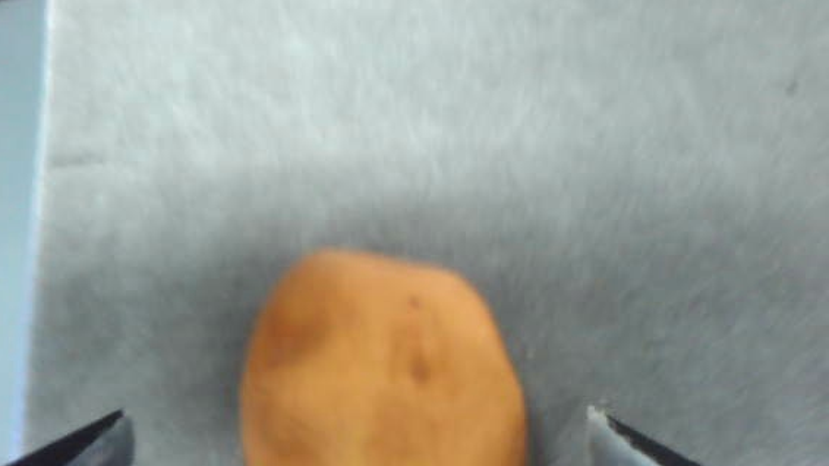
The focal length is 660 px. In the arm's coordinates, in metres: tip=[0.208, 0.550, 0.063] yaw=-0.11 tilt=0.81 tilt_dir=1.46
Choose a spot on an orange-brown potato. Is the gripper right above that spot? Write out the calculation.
Orange-brown potato: at (375, 375)
Going straight down, the gripper lands at: (371, 427)
Offset right in the picture ≈ 0.001 m
Offset up in the picture ≈ 0.004 m
Picture right, in the arm's axes = (cos(yaw), sin(yaw)) = (cos(-0.11), sin(-0.11)) = (0.994, -0.110)
Picture up, in the arm's axes = (-sin(yaw), cos(yaw)) = (0.110, 0.994)
Move = offset right × picture right + offset up × picture up = 0.001 × (0.994, -0.110) + 0.004 × (0.110, 0.994) = (0.001, 0.004) m
New position = tip + move = (0.208, 0.550) + (0.001, 0.004) = (0.209, 0.554) m
Length of the move = √(0.001² + 0.004²) = 0.004 m
Lined up (within 0.02 m)? 0.004 < 0.02, so yes
